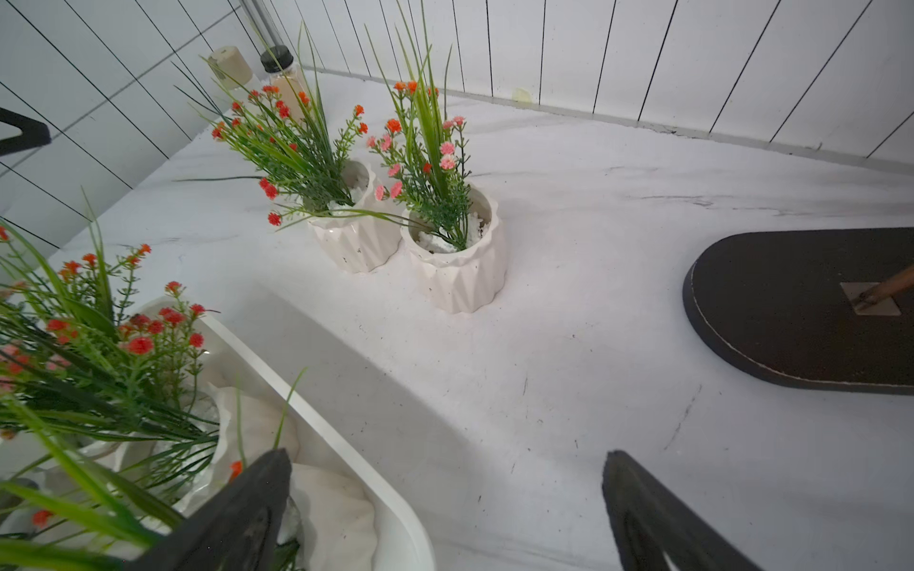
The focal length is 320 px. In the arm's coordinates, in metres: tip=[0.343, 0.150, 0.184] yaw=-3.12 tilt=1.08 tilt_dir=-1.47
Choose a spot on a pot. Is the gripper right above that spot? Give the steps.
Pot: pixel (461, 278)
Spot straight below the gripper: (481, 500)
Error right in the picture ≈ -0.005 m
Error up in the picture ≈ 0.143 m
Picture right, in the arm's axes = (cos(yaw), sin(yaw)) = (cos(-3.12), sin(-3.12)) = (-1.000, -0.022)
Picture up, in the arm's axes = (-sin(yaw), cos(yaw)) = (0.022, -1.000)
Move = error right × picture right + error up × picture up = -0.005 × (-1.000, -0.022) + 0.143 × (0.022, -1.000) = (0.008, -0.143) m
New position = tip + move = (0.343, 0.150) + (0.008, -0.143) = (0.351, 0.007) m
Length of the move = √(0.008² + (-0.143)²) = 0.143 m
Lined up (within 0.02 m)? 0.143 ≥ 0.02, so no
